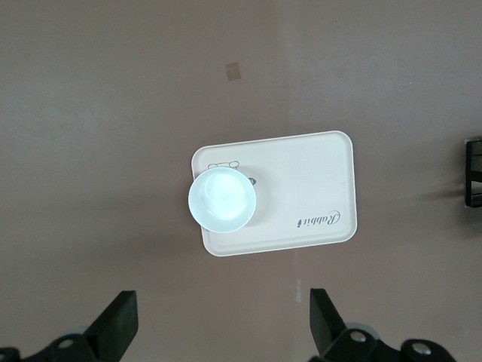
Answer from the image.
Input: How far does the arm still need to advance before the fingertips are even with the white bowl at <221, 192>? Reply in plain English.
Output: The forward offset of the white bowl at <221, 192> from the gripper's fingertips along the gripper's pointing direction is 39.2cm.
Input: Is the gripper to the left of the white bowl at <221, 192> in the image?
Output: nope
